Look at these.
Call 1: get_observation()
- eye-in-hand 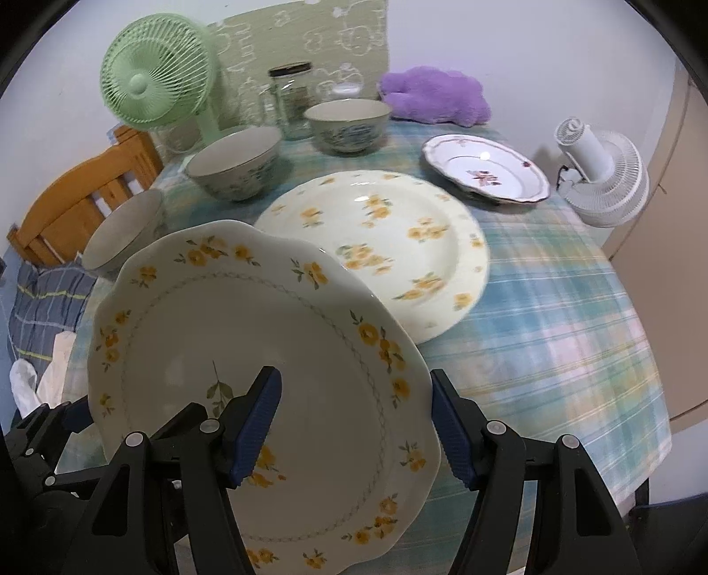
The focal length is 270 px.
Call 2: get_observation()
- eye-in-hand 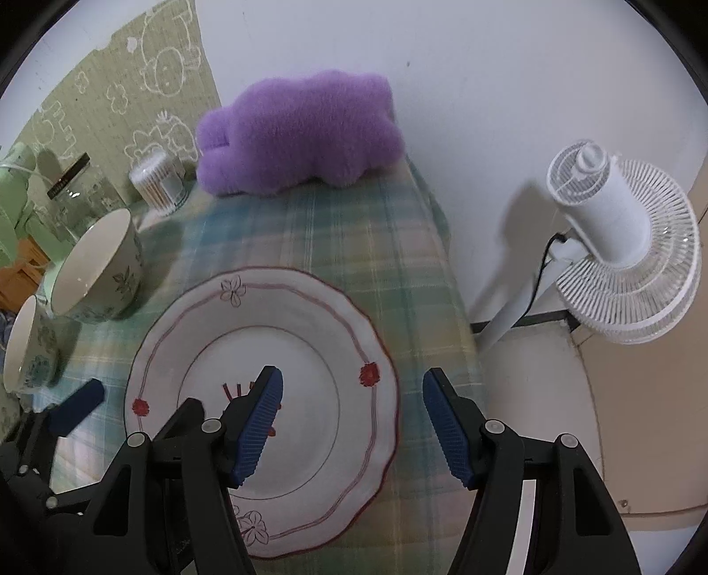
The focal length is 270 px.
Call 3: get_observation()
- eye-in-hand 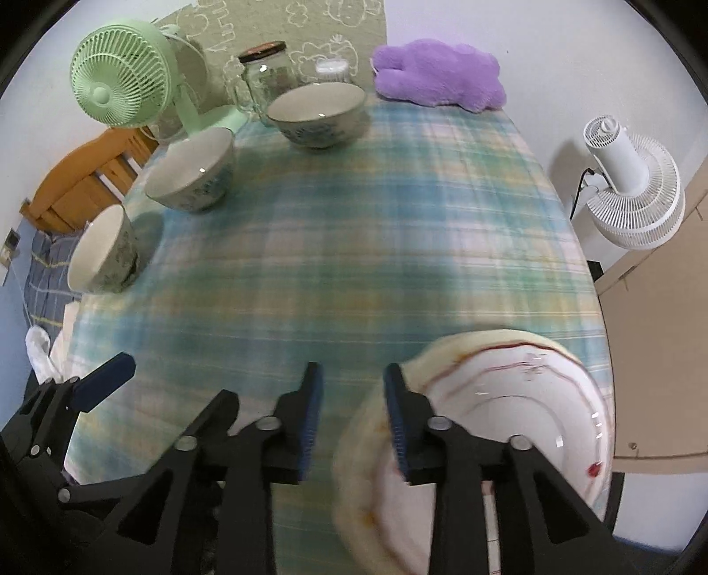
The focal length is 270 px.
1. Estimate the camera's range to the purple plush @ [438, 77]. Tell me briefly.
301 mm or so.
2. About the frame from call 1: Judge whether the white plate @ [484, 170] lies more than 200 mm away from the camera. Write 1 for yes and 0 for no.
1
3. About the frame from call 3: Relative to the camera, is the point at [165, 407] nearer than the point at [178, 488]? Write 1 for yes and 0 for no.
0
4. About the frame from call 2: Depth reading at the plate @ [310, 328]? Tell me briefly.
Around 166 mm.
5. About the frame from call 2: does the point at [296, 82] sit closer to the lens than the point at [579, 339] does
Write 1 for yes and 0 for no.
1
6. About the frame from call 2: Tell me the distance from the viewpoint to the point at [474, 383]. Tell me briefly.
Maybe 157 mm.
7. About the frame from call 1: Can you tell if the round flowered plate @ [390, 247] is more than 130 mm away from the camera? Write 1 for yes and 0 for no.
1
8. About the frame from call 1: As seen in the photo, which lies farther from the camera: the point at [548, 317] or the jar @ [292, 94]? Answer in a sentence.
The more distant is the jar @ [292, 94].
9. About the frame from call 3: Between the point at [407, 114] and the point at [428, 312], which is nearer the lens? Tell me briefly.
The point at [428, 312], I think.
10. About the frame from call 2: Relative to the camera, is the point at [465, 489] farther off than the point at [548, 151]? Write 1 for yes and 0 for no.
0
